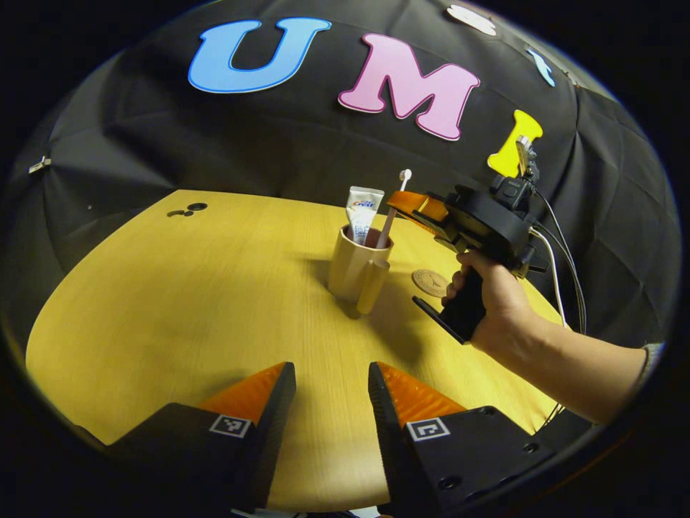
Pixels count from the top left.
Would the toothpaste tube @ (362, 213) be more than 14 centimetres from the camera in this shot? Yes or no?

yes

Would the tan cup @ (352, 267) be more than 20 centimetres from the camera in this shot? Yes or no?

yes

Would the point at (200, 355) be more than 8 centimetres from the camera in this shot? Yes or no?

yes

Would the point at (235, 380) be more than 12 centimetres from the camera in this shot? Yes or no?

yes

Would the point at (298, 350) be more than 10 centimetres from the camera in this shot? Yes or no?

yes

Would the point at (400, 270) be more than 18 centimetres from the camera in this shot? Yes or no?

yes

